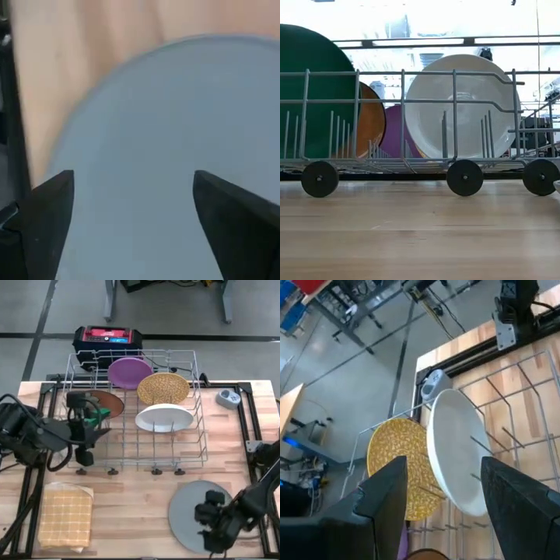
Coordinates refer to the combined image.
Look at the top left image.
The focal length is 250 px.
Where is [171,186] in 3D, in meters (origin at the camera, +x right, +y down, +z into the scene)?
(0.024, 0.036, 0.201)

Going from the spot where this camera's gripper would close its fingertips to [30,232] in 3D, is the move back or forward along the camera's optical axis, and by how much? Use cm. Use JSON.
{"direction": "back", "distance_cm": 4.9}

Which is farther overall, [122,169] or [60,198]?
[122,169]

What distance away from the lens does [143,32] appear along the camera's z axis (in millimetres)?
212

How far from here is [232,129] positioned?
7.76 inches

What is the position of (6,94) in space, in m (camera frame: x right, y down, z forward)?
(-0.123, -0.042, 0.222)

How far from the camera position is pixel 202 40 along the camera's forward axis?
0.205 metres

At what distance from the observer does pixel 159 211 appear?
0.201 meters

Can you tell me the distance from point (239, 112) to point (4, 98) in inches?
7.89

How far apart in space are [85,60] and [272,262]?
0.197 m

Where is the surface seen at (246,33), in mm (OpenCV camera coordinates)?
(82, -83, 202)

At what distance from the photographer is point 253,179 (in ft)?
0.634

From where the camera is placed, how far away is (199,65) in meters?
0.202

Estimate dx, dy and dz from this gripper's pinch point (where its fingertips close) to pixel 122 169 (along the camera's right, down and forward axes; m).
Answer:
(-0.016, 0.006, 0.097)

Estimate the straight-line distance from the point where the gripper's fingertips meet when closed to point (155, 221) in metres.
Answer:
0.103

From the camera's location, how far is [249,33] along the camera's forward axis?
0.662ft

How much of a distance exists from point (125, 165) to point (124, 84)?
67mm

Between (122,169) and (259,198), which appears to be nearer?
(259,198)

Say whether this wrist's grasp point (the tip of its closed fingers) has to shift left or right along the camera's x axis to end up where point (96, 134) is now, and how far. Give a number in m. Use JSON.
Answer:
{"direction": "left", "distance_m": 0.038}

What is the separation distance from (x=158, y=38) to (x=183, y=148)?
9.3 cm

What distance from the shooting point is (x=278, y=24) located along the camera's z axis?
0.199 metres

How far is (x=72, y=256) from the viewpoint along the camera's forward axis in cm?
20.8

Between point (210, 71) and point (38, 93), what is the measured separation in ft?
0.481

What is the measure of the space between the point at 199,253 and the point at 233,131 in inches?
3.74

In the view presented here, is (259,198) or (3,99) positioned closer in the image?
(259,198)
